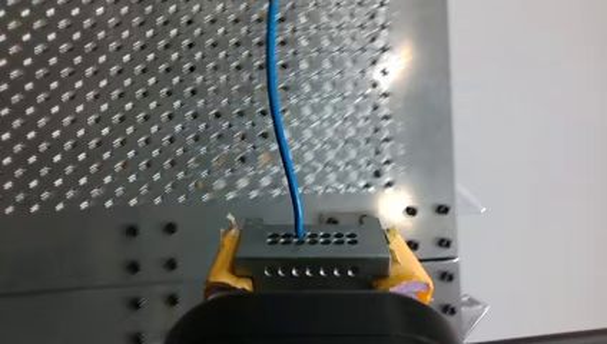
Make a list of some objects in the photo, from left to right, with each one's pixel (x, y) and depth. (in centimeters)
1. perforated metal plate: [130, 131], 36.9 cm
2. clear plastic piece: [468, 204], 41.3 cm
3. clear plastic piece: [474, 310], 41.8 cm

